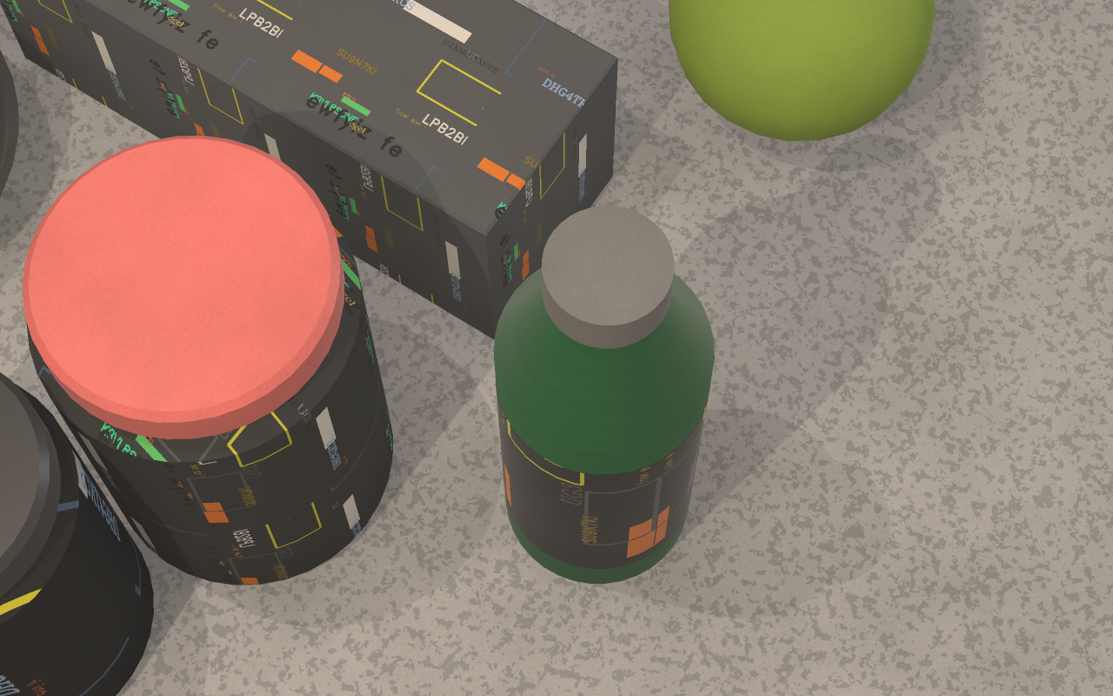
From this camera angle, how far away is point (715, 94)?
611 millimetres

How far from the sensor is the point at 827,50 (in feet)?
1.923

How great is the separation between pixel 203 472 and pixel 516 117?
14.2cm

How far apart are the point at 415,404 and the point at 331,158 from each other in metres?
0.083

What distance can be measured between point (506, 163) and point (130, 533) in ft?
0.519

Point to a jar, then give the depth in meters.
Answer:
(212,356), 0.477 meters

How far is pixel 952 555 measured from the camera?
59.2 cm

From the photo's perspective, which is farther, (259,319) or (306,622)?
(306,622)

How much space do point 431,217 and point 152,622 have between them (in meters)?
0.144

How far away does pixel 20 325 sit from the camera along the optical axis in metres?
0.622

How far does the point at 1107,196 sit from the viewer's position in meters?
0.638

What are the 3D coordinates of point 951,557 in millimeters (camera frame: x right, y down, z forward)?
(116, 61, 591)

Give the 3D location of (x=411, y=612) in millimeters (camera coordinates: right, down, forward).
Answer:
(-42, 77, 586)

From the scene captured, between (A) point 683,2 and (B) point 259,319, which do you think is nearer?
(B) point 259,319

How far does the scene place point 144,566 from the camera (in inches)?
22.71

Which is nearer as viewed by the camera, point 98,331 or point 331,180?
point 98,331

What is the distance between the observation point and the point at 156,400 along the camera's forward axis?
1.549ft

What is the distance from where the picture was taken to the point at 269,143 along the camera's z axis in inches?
23.33
